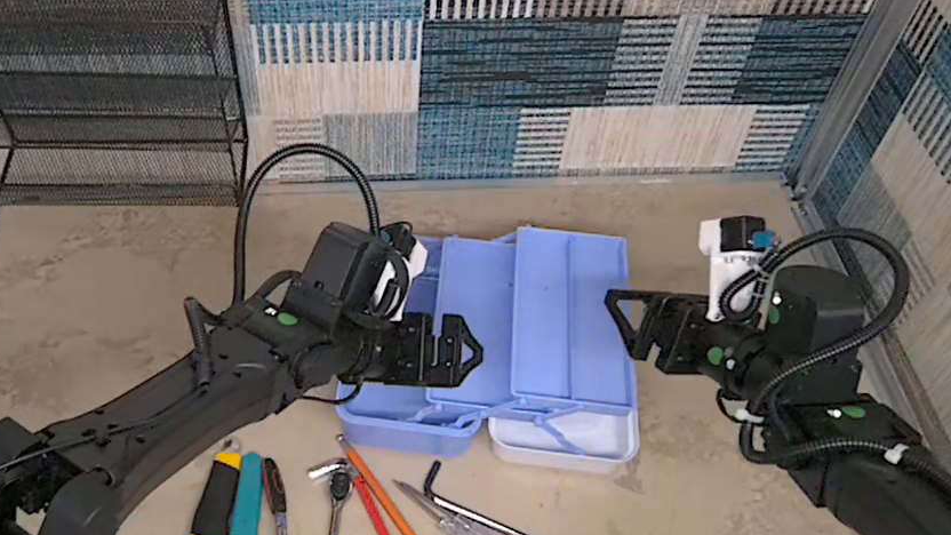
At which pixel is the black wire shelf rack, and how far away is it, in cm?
(70, 74), 112.4 cm
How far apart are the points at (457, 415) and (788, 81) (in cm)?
66.4
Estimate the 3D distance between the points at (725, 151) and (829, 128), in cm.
13.4
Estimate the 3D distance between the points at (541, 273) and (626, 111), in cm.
35.4
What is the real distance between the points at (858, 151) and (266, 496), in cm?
89.0
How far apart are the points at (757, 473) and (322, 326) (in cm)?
55.9
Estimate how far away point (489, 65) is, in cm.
113.5
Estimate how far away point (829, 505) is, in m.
0.612
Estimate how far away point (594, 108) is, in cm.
118.4
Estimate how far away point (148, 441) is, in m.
0.524
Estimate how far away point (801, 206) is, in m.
1.260
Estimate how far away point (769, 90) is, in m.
1.164
